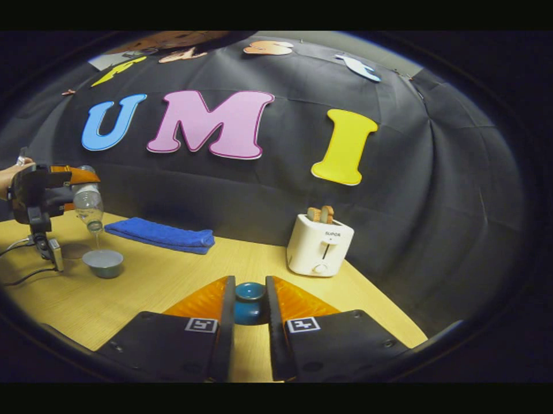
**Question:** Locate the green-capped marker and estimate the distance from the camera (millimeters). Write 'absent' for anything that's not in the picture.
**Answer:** absent

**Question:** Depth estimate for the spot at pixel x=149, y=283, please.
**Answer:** 249 mm

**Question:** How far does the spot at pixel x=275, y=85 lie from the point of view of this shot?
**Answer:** 514 mm

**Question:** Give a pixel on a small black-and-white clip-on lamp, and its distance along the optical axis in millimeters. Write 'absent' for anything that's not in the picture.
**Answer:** absent

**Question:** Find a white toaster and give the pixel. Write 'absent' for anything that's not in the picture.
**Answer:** x=318, y=246

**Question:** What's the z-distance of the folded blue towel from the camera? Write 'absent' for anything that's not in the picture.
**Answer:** 492 mm

